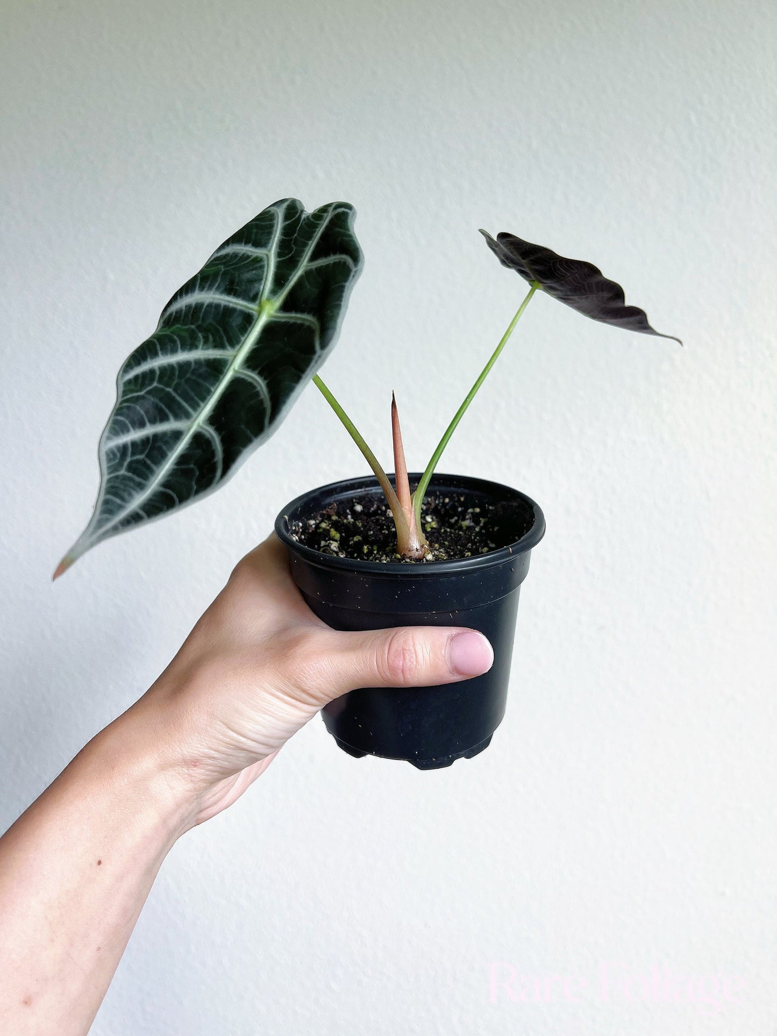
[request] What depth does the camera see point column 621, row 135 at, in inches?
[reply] Around 21.6 inches.
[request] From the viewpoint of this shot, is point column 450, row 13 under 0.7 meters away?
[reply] Yes.
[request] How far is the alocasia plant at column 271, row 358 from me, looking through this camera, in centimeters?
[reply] Close to 33.5 centimeters.
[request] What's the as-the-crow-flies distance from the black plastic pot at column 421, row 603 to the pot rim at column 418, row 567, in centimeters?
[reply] That's roughly 2.0 centimeters.
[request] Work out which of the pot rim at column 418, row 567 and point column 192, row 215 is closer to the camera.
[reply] The pot rim at column 418, row 567, by the look of it.
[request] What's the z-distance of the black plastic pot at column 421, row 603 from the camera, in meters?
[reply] About 0.404 meters.
